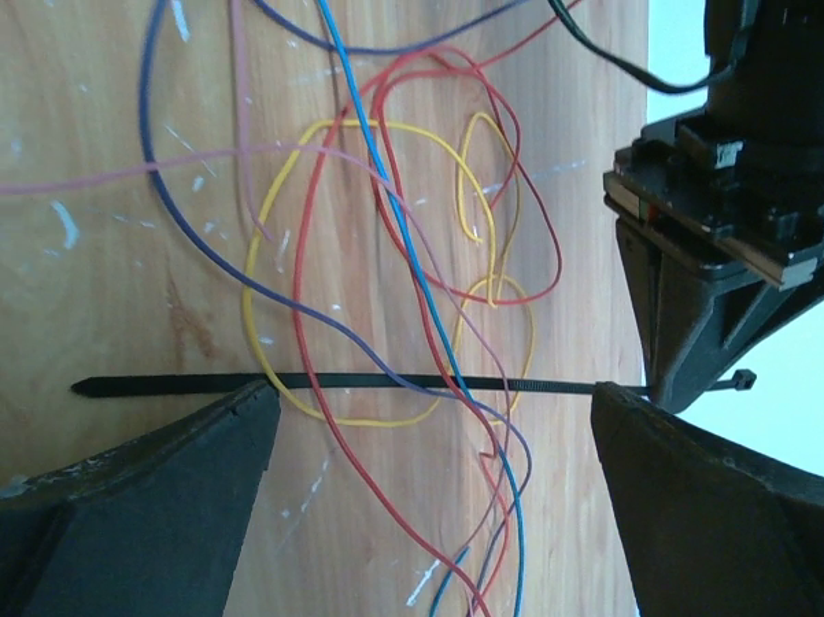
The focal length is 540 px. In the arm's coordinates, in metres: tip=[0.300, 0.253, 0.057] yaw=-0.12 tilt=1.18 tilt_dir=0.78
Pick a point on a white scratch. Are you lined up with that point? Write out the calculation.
White scratch: pixel (59, 209)
Going straight down, the gripper lands at: (313, 380)
Gap right in the picture: about -0.071 m
Gap up in the picture: about 0.045 m
Picture right, in the arm's axes = (cos(yaw), sin(yaw)) = (cos(-0.12), sin(-0.12)) = (0.993, -0.120)
Picture up, in the arm's axes = (-sin(yaw), cos(yaw)) = (0.120, 0.993)
Move = gap right * picture right + gap up * picture up = -0.071 * (0.993, -0.120) + 0.045 * (0.120, 0.993) = (-0.065, 0.053) m
Goal = tip + move = (0.300, 0.253) + (-0.065, 0.053) = (0.235, 0.306) m
Length of the move = sqrt((-0.065)^2 + 0.053^2) = 0.084 m
Lined up (within 0.02 m)? 0.084 >= 0.02, so no
